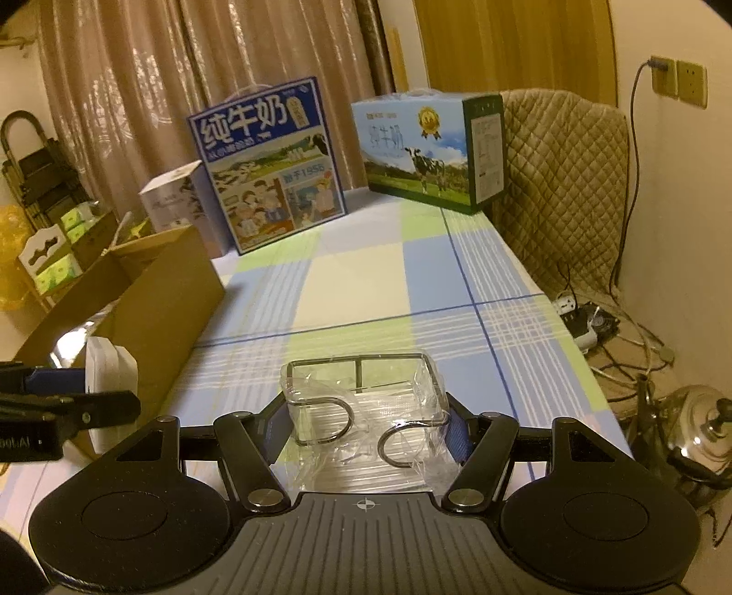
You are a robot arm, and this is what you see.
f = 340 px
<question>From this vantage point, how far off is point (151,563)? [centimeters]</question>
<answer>3.4 centimeters.</answer>
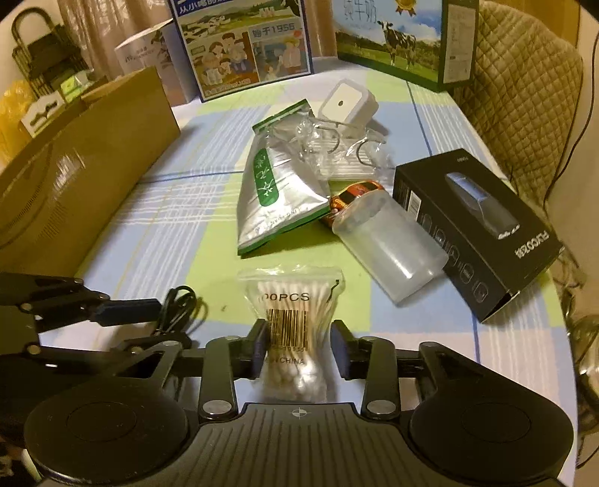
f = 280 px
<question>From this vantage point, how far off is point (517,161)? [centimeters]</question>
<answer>55.4 centimeters.</answer>
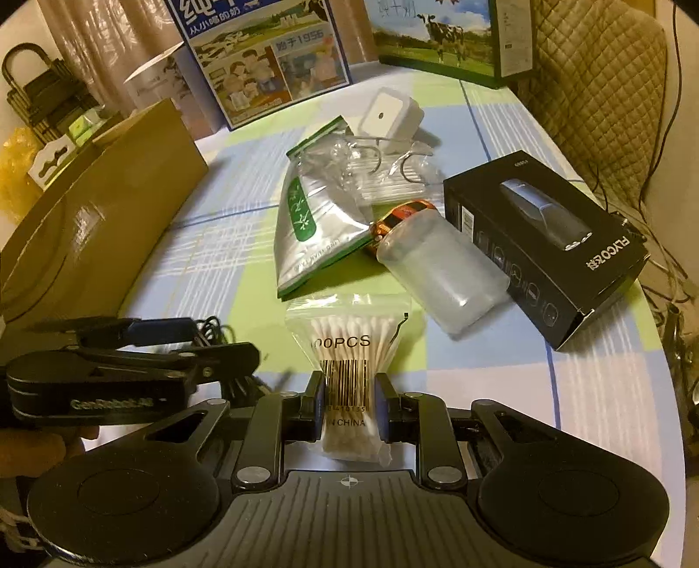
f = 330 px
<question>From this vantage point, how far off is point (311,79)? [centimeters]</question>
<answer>43.8 centimeters.</answer>
